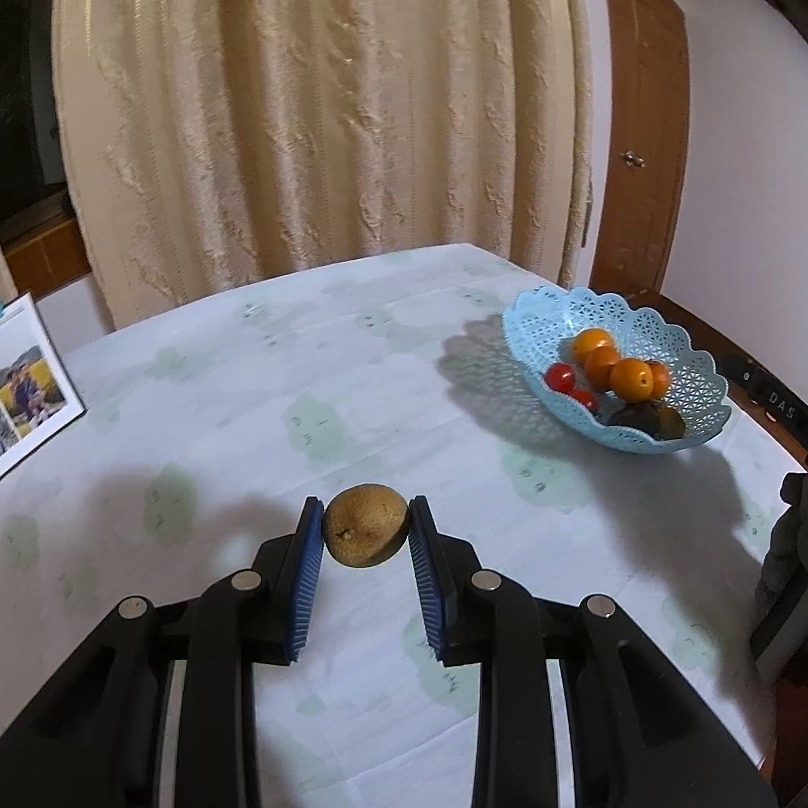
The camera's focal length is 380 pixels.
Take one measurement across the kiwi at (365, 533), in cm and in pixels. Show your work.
Physical span ≈ 2.6 cm
Edges: (365, 484), (365, 567)
Span in the image = 567 − 484 = 83 px
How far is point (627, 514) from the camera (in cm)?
20.6
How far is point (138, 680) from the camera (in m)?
0.045
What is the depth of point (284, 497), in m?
0.240
